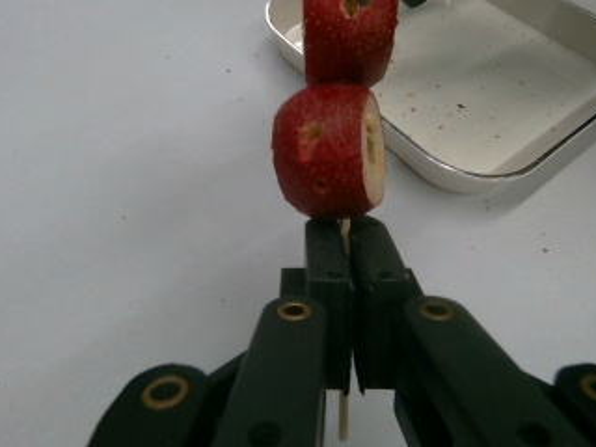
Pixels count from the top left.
- Seen from the camera, which is farther off, pixel 194,289 or pixel 338,215?
= pixel 194,289
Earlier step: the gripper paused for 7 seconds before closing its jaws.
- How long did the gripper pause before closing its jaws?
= 7 seconds
- From where this photo was taken, how far away is the thin wooden skewer at pixel 343,421, in centimetres? Leave out the unit.
= 8.9
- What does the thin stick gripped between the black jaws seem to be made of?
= It seems to be made of wood or bamboo.
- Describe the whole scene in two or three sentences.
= A black two-fingered gripper holds a thin wooden stick with red-skinned, cut fruit-like pieces on it. A shallow white tray with dark specks in it sits at the upper right. Both are seen against a pale, plain surface with a few scattered crumbs.
- How far away from the viewer does pixel 475,116 sit, in centimetres? Leave out the unit.
= 18.7
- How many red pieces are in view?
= Two red pieces
